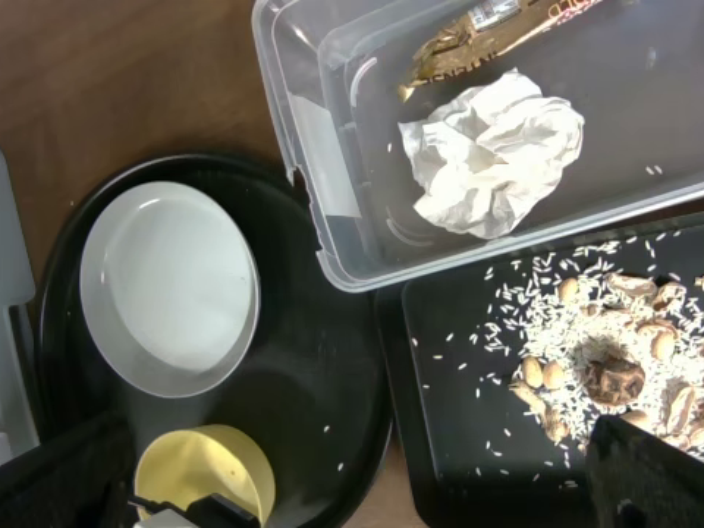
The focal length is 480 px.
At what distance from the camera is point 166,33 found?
0.425 m

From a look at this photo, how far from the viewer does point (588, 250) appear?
318 millimetres

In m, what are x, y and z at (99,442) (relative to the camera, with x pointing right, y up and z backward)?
(-0.044, -0.031, -0.083)

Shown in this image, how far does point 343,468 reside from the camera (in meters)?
0.386

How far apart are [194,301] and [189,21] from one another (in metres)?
0.246

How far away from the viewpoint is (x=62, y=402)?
475mm

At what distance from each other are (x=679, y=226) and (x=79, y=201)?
0.508 meters

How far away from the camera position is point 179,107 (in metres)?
0.424

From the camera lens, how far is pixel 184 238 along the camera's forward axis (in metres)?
0.424

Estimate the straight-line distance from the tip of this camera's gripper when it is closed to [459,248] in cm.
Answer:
25.3

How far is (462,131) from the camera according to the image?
12.17 inches

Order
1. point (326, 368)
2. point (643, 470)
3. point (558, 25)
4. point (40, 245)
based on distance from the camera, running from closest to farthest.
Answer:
point (643, 470) < point (558, 25) < point (326, 368) < point (40, 245)

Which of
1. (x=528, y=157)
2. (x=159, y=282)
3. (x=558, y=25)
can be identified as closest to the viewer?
(x=528, y=157)

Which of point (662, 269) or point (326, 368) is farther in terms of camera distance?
point (326, 368)

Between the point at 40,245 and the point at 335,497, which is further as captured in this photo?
the point at 40,245

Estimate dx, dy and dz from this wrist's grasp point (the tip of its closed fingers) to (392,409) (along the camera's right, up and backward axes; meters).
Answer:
(0.030, -0.076, -0.267)

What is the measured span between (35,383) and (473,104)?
0.477m

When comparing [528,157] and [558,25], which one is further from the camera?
[558,25]

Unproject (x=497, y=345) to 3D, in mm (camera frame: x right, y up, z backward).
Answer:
(105, -59, -341)

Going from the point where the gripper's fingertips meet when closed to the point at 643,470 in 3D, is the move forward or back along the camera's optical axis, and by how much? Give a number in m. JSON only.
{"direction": "back", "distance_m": 0.019}

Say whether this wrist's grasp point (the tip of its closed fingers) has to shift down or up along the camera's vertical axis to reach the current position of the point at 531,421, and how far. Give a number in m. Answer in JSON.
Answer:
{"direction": "down", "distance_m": 0.078}

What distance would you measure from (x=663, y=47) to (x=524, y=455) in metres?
0.288

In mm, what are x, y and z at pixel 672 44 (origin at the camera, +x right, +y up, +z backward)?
(203, 139, -295)

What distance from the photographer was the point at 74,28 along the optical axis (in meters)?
0.460

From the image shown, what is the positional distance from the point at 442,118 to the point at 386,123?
0.173 feet

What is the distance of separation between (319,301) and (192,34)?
259mm

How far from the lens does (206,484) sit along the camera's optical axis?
1.376 ft
